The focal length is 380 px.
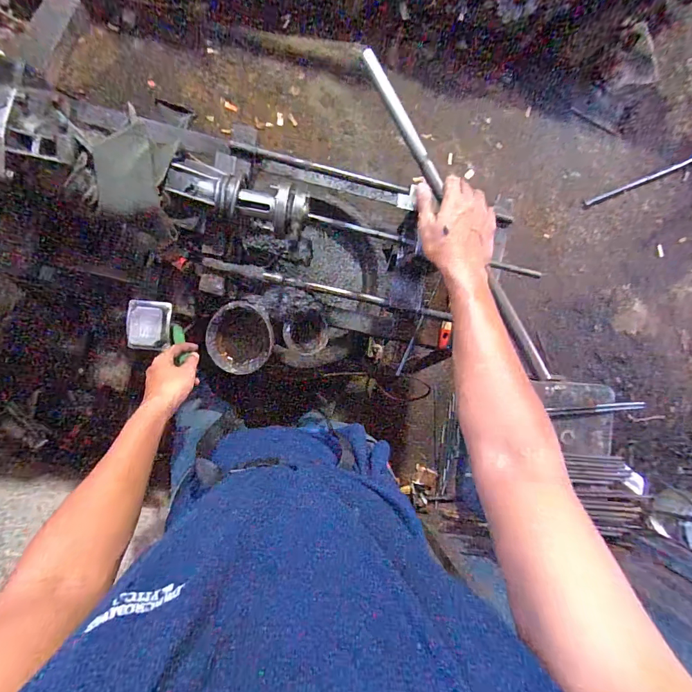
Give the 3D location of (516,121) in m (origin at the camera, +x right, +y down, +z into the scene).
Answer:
(0.632, -0.830, 1.422)

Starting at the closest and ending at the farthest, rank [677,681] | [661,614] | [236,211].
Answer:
[677,681] → [236,211] → [661,614]

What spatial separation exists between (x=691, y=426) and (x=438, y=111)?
1528mm

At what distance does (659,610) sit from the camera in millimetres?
1258

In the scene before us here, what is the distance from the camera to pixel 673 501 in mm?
1420

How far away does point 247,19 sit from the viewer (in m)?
1.279

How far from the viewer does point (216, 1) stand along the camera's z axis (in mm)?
1247

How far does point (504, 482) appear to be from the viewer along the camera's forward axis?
0.342m

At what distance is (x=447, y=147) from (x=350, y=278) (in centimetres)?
66.0

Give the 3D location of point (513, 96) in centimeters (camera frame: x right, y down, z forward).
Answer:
(60.3, -89.9, 138.1)

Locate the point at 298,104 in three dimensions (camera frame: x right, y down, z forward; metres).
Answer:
(-0.169, -0.849, 1.350)

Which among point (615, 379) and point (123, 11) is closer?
point (123, 11)

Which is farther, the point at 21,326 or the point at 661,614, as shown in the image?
the point at 661,614

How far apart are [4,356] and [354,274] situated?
3.544 feet

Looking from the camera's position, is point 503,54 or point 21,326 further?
point 503,54

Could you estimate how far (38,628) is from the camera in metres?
0.275

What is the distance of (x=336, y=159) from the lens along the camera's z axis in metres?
1.350

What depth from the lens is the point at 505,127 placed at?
4.688 feet

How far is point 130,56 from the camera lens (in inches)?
49.00

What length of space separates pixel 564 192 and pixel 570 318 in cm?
49.2

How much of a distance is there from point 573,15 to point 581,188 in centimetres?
55.0

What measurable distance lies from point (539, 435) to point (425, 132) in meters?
1.366

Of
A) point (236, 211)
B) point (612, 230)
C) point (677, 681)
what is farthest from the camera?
point (612, 230)
